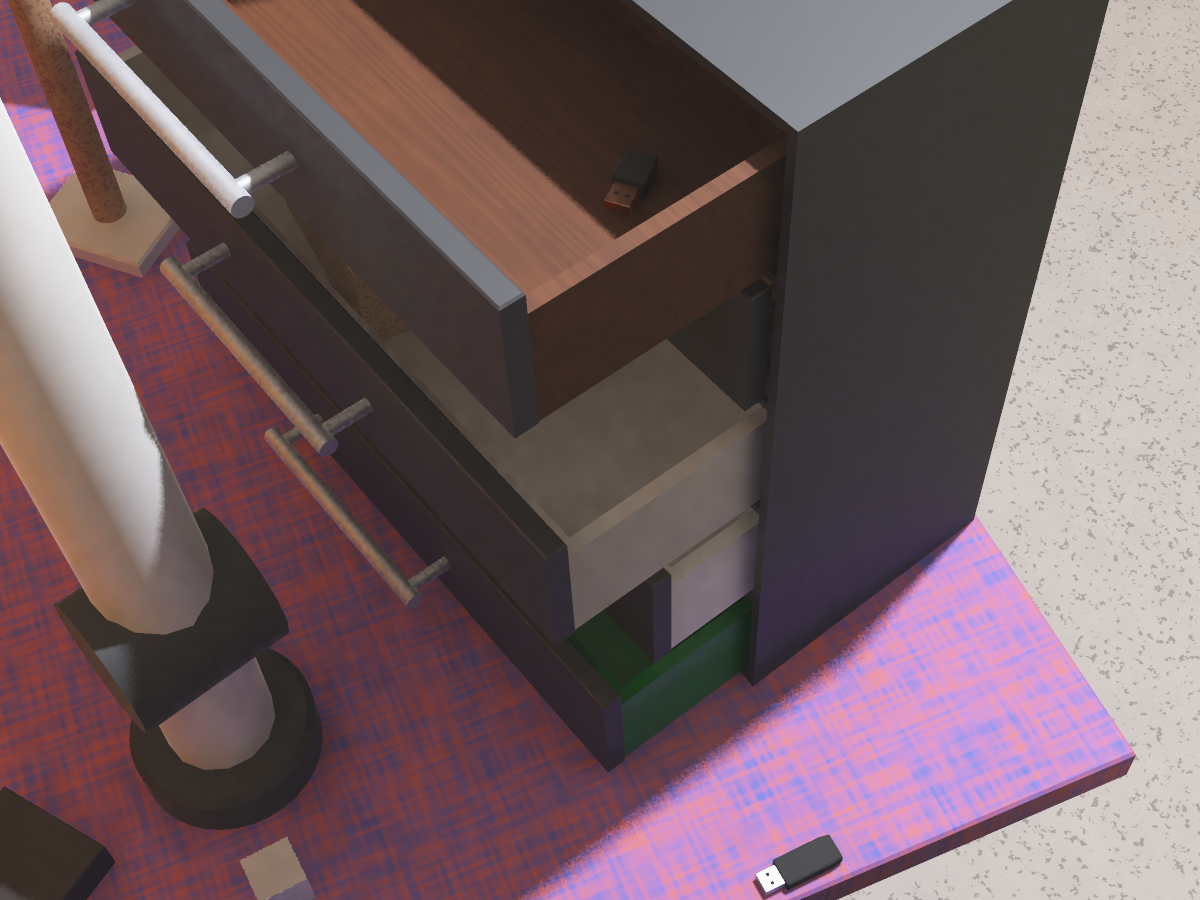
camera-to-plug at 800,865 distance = 0.92 metres
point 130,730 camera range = 0.96 metres
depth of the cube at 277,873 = 0.91 metres
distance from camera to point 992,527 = 2.06 metres
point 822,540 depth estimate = 0.92 metres
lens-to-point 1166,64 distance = 2.52 metres
